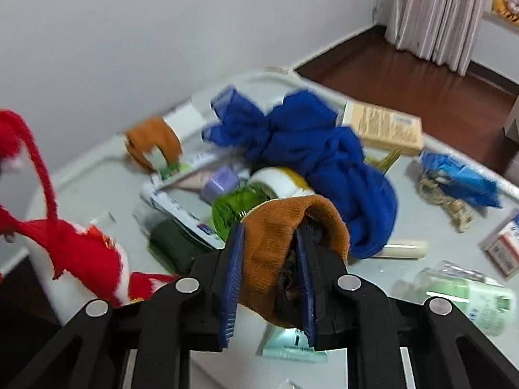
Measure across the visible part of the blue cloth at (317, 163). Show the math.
Real span ≈ 19.2 cm
Edge pixels: (224, 89), (395, 224)
Apparent span = √((395 - 224)² + (224 - 89)²) = 218 px
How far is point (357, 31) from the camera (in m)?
1.54
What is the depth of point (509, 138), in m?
1.06
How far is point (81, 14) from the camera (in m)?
0.39
